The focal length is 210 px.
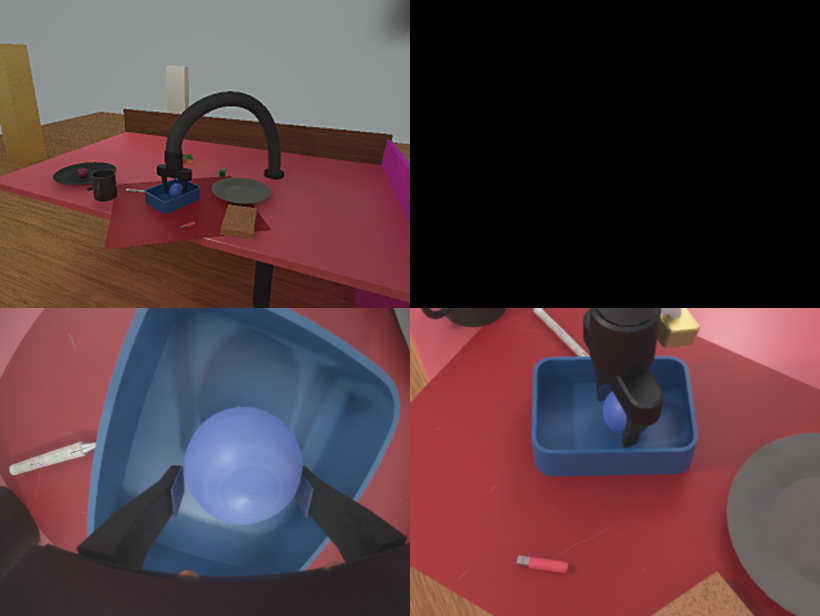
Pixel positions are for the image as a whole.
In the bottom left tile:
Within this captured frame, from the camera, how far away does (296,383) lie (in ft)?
0.365

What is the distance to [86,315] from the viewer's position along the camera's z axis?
10.4 centimetres

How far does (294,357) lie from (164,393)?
0.080 meters

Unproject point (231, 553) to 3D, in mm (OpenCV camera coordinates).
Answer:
(20, 76, 165)

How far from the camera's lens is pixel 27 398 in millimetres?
129

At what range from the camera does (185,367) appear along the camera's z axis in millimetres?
112

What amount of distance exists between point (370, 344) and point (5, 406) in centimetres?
30.7

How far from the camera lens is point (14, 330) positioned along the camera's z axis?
0.106m

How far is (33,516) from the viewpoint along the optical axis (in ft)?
0.587

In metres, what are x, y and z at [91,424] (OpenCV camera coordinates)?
(-0.079, -0.023, 0.133)

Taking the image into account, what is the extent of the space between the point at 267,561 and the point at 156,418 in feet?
0.446

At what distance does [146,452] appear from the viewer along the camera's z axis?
13.4 centimetres

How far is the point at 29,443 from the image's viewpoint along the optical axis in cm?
14.4

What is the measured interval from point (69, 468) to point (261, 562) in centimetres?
17.4
